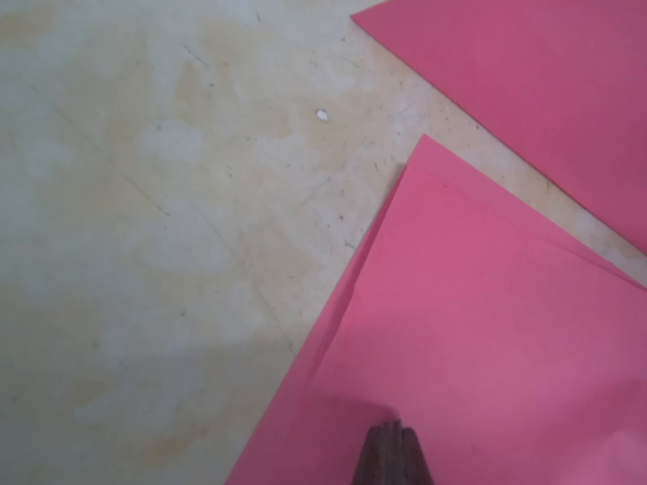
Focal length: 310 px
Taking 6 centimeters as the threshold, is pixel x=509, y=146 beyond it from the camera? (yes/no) yes
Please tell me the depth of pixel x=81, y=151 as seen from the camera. ~10.4 centimeters
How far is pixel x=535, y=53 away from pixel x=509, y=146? ~3.0 centimeters
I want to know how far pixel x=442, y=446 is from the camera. ~8.8 centimeters
